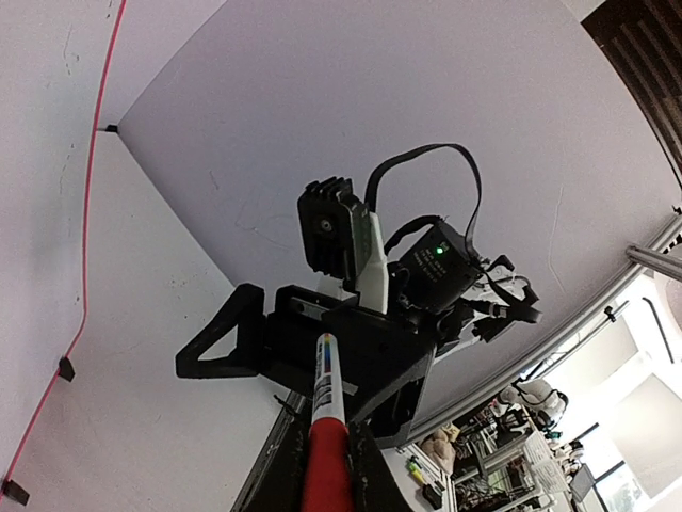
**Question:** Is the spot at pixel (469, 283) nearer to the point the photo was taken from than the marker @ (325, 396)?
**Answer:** no

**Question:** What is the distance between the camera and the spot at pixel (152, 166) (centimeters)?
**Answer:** 80.0 cm

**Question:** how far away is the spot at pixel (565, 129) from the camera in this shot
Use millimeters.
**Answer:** 611 mm

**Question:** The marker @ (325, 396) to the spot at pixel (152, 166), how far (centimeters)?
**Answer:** 85.5 cm

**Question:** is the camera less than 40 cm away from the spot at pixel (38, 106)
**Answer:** yes

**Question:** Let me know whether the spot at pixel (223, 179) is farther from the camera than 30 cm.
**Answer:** yes

